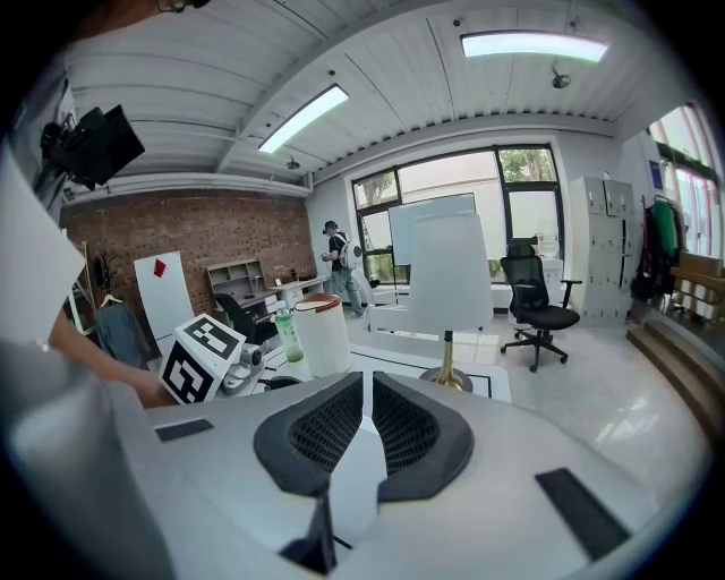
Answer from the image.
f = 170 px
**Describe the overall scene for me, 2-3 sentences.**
It's a bright indoor workspace with a brick wall on the left, large windows at the back and strip lights on a white ceiling. A white table up close holds a lamp with a white shade, a white bin-like container, a green bottle and a block with black-and-white markers. Further back there are desks, office chairs, grey lockers and a person standing near the window.

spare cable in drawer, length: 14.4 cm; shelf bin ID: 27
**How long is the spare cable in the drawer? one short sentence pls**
The spare cable is 14.4 cm long.

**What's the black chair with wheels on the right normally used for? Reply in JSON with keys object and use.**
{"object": "office chair", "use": "sitting at a desk"}

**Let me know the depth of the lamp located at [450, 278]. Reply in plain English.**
Looks like 24cm.

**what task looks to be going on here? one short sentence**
Someone seems to be using a marker-tagged device at a table of household items, though the exact task isn't clear.

